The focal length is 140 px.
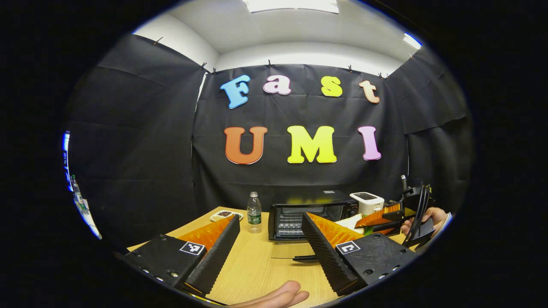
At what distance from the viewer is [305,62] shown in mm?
1036

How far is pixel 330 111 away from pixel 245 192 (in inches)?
36.52

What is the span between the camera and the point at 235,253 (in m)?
0.354

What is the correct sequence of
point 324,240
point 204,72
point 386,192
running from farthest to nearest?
point 204,72, point 386,192, point 324,240

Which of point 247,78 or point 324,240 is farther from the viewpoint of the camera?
point 247,78

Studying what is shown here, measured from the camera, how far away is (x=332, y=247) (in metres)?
0.068

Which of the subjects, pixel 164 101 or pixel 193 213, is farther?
pixel 193 213

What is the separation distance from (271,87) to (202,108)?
1.958 feet

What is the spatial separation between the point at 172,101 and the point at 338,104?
1237 millimetres

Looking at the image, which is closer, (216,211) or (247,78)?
(216,211)

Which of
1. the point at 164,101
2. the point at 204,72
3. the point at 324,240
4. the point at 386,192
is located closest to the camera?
the point at 324,240

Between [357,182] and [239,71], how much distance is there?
4.801 ft

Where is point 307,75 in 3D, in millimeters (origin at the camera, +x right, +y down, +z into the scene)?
(316, -820, 987)

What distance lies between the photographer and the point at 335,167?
0.863 meters

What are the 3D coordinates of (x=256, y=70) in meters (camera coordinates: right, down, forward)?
(-0.146, -0.903, 1.026)

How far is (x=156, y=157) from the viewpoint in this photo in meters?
0.606

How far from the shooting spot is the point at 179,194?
0.746 metres

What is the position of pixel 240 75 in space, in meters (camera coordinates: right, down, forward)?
(-0.286, -0.847, 1.026)

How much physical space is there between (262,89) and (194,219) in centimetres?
129.3

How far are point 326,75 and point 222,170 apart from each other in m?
1.275

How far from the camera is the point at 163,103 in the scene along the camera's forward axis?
616 mm

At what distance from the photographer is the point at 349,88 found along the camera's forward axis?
935 millimetres

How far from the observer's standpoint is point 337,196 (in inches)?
19.49
